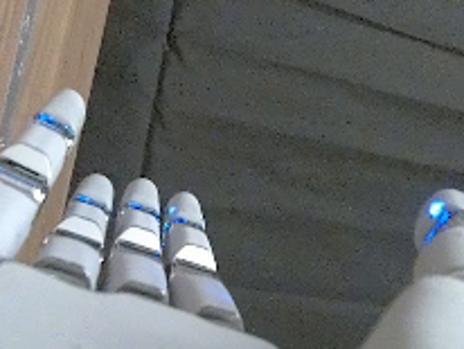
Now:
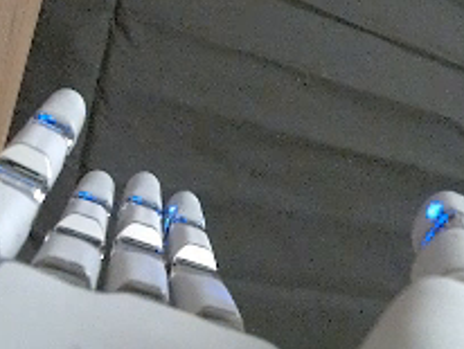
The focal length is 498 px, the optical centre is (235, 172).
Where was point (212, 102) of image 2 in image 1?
[265, 119]
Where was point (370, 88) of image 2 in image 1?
[423, 97]
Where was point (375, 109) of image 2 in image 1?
[428, 117]
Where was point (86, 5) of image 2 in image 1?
[142, 31]
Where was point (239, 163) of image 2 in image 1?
[294, 178]
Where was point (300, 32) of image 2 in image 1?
[350, 44]
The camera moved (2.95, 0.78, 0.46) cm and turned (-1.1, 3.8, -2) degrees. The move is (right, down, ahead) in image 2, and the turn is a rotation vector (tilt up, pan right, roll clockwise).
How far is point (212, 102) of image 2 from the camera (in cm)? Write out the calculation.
Match in image 1: (265, 119)
Lens distortion: small, but non-square pixels can throw off triangulation
Depth by eye ≈ 67.9 cm
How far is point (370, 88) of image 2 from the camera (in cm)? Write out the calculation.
Match in image 1: (423, 97)
Lens distortion: small, but non-square pixels can throw off triangulation
Depth by eye ≈ 75.9 cm
